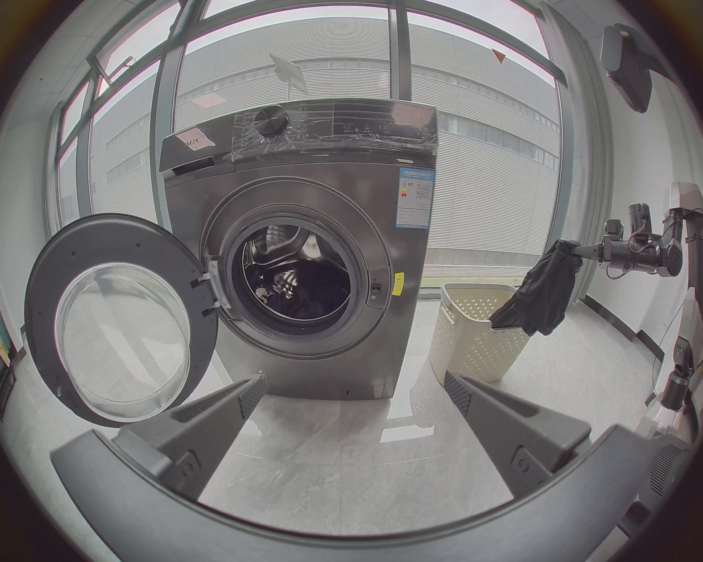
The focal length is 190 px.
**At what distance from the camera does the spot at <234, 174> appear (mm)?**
297

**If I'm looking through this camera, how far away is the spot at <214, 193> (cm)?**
31.2

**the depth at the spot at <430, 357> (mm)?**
764

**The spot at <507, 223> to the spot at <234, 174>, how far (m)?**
1.603

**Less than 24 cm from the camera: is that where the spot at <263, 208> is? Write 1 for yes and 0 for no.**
0

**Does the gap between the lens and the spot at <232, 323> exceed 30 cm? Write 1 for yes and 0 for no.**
1

